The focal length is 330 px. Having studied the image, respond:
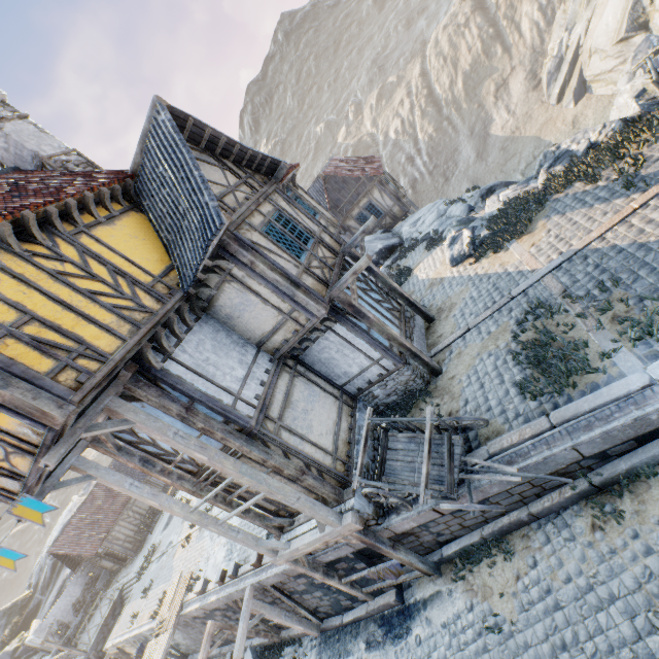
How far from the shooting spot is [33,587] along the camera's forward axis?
1544 inches

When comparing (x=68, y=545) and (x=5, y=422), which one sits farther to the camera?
(x=68, y=545)

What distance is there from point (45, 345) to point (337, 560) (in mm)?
9202

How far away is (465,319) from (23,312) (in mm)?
10441

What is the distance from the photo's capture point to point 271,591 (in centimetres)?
1137

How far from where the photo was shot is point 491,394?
25.5ft

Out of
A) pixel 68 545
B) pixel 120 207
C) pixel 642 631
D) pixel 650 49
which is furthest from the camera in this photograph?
pixel 68 545

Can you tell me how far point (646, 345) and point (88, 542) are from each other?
122ft

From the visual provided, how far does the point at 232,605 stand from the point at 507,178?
39488 mm

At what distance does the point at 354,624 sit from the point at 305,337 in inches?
381

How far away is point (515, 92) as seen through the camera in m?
35.8

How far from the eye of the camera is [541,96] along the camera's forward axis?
3281 centimetres

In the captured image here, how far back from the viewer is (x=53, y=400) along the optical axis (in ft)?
16.2

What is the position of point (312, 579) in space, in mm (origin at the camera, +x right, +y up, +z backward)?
(-543, -7981, -10531)

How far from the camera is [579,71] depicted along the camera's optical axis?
28.9 metres

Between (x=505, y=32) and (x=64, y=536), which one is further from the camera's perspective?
(x=505, y=32)

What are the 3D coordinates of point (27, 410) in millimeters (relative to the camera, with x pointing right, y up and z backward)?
(-4443, -1188, -4844)

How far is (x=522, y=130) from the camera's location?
3369cm

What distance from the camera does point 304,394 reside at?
935 cm

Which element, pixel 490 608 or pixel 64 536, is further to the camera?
pixel 64 536

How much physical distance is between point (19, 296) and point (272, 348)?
17.5 feet

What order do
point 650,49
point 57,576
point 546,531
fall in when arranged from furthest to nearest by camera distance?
point 57,576 > point 650,49 > point 546,531

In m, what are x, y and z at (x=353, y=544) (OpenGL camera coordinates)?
(0.63, -5.63, -8.64)
